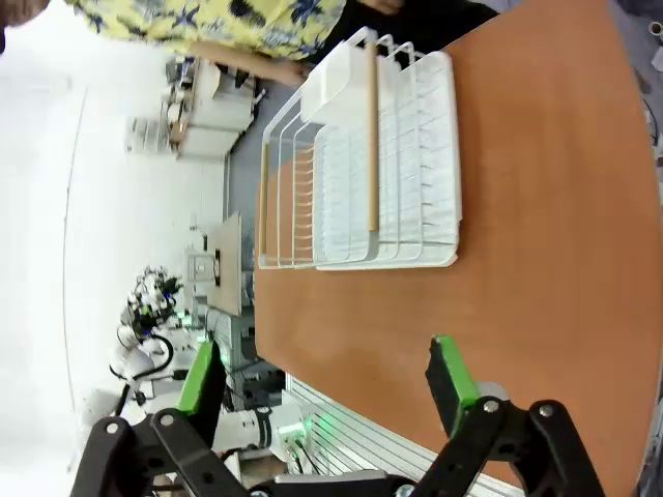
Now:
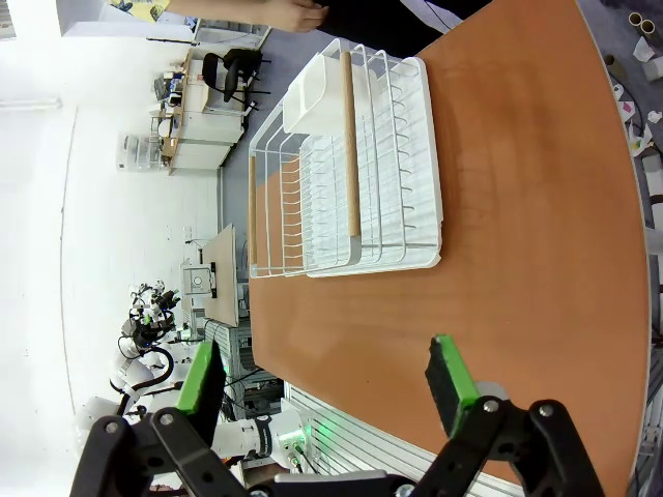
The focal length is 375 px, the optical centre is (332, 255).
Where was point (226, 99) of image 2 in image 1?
[237, 86]
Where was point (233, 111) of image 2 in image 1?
[244, 97]
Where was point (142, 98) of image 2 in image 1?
[152, 82]
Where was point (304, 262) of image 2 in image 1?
[313, 255]
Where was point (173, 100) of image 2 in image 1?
[184, 85]
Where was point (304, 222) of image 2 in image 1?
[315, 213]
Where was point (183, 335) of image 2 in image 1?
[184, 322]
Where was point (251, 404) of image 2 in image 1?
[249, 393]
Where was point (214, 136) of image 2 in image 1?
[224, 122]
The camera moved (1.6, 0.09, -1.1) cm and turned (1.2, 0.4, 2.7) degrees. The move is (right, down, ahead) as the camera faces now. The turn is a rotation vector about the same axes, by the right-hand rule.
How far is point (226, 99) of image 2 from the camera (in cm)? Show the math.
In image 1: (237, 86)
Lens distortion: too large to triangulate
Depth ~ 336.2 cm
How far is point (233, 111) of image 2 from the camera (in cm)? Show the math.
In image 1: (244, 97)
Lens distortion: too large to triangulate
Depth ~ 347.6 cm
